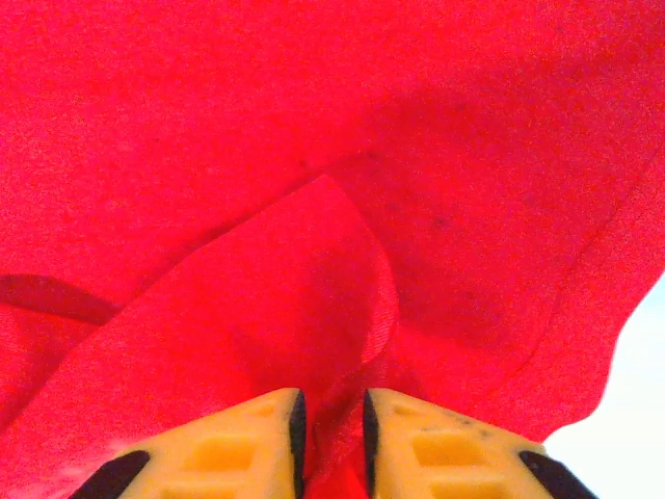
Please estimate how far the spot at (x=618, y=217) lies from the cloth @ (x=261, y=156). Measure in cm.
~10.7 cm
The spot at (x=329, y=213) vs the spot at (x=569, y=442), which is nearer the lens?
the spot at (x=329, y=213)
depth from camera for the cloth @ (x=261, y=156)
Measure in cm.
~11.0 cm
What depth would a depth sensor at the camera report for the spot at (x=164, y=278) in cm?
~10.9 cm
